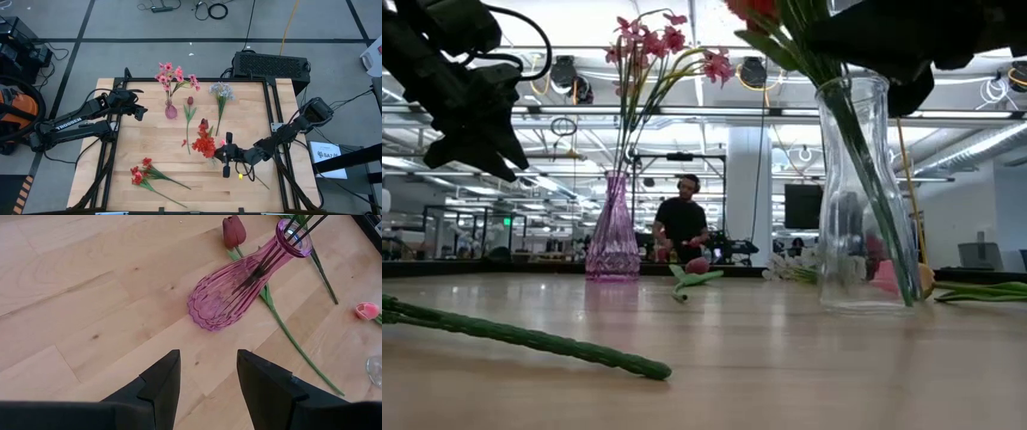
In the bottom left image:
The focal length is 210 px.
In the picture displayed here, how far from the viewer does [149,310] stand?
0.840ft

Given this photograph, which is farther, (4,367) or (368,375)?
(368,375)

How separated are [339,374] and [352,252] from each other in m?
0.341

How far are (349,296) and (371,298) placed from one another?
80 mm

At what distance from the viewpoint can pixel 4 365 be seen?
185 mm

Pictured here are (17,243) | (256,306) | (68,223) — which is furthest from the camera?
(256,306)

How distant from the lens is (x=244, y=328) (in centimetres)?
30.2

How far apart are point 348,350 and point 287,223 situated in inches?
13.23

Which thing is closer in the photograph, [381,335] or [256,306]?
[256,306]

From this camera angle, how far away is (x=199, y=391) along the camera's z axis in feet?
0.803

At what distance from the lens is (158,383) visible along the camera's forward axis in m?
0.069

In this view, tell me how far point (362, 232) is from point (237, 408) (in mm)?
623

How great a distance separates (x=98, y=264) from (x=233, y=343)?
7.94 inches

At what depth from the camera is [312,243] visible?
1.492ft

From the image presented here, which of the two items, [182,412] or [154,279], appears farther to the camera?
[154,279]

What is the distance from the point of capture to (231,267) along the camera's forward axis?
0.699ft

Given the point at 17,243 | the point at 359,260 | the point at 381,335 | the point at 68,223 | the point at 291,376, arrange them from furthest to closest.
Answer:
1. the point at 359,260
2. the point at 381,335
3. the point at 68,223
4. the point at 17,243
5. the point at 291,376

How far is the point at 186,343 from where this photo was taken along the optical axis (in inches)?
10.24

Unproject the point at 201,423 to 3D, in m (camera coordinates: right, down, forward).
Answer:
(0.012, 0.116, 0.233)

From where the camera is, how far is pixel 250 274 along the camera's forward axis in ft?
0.647

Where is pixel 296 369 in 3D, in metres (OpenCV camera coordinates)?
(0.162, 0.073, 0.313)

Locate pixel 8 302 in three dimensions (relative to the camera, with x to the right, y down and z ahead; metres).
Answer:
(-0.183, -0.019, 0.202)

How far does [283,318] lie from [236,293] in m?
0.165
